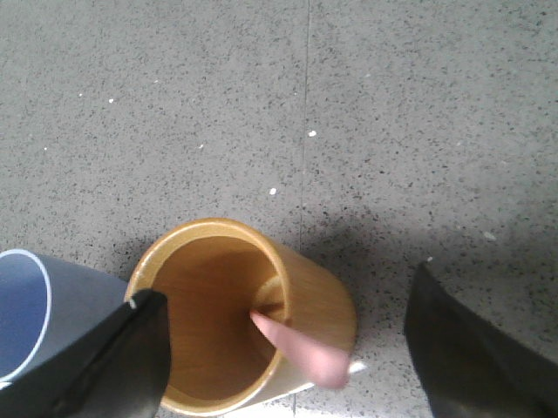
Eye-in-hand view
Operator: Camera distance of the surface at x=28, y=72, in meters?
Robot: 0.502 m
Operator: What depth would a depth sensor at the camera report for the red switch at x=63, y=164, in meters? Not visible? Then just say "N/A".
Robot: N/A
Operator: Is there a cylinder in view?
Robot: yes
